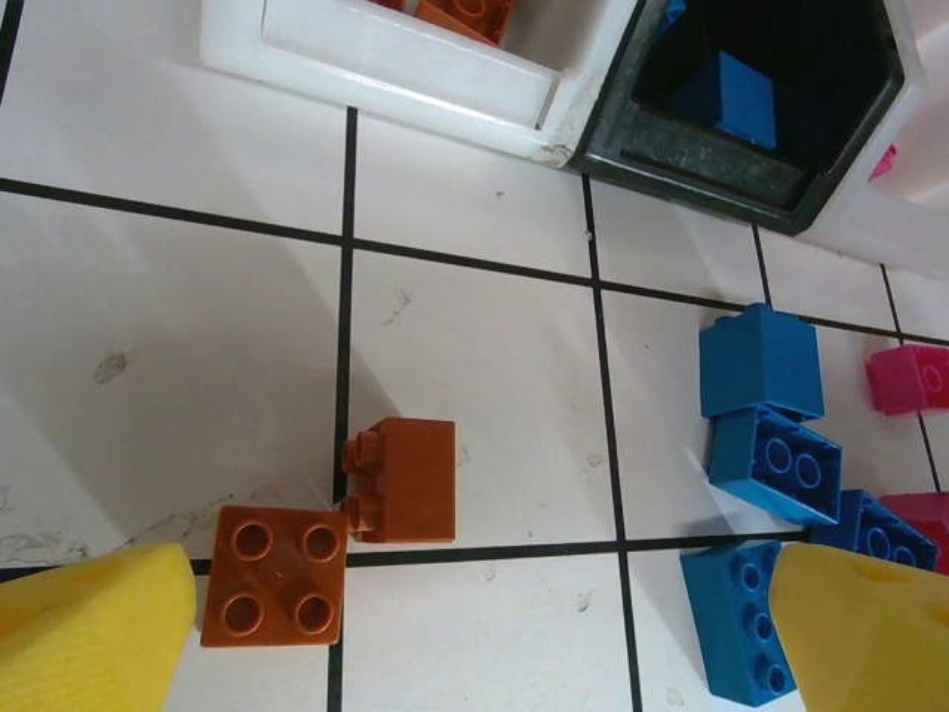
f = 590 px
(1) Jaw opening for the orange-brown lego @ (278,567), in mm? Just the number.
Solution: 31
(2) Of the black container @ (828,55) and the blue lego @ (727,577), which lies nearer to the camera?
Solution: blue lego
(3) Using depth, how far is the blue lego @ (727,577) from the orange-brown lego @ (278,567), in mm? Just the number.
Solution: 149
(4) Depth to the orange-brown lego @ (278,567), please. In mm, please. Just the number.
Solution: 140
